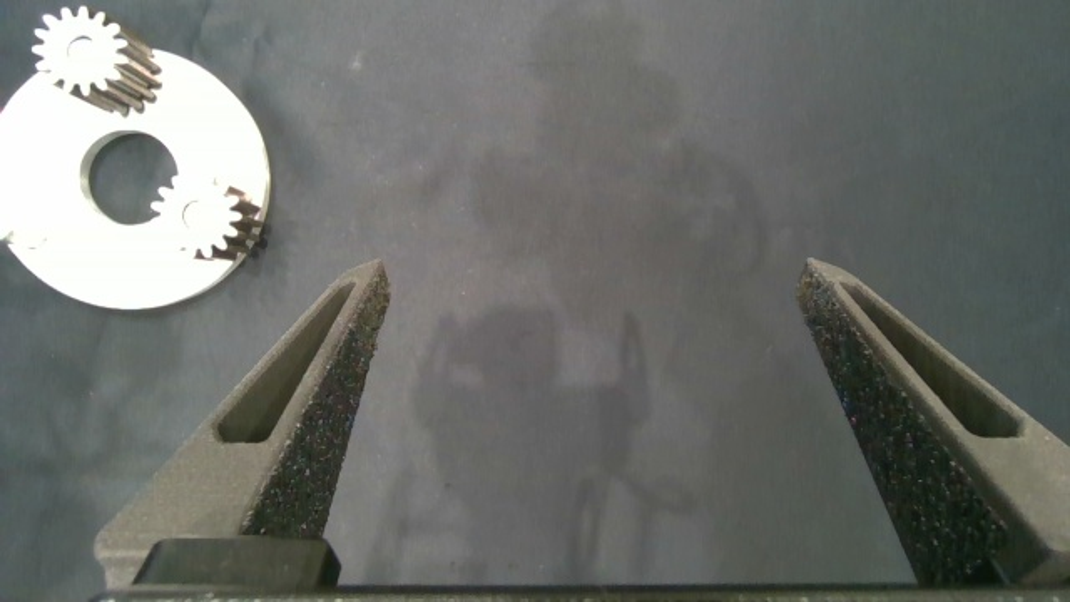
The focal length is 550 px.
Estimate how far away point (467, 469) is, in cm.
30.0
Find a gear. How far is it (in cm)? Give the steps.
Location: (206, 209)
Opposite edges: (196, 256), (214, 184)
Span in the image = sqrt((214 - 196)^2 + (256 - 184)^2) = 74 px
Real span: about 3.6 cm
Depth = focal length * real span / span in the image = 550 * 3.6 / 74 = 26.8 cm
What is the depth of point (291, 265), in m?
0.29
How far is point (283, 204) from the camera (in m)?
0.29
